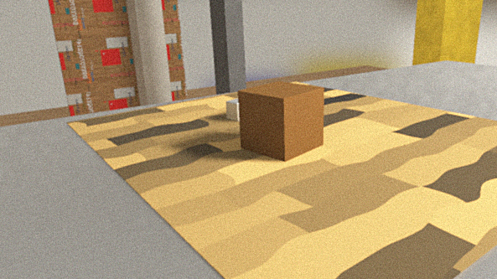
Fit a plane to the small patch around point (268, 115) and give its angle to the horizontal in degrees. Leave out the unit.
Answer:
90
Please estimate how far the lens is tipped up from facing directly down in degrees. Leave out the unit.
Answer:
71
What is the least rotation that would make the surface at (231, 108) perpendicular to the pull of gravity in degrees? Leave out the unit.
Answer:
90
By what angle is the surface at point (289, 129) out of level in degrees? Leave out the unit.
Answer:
90
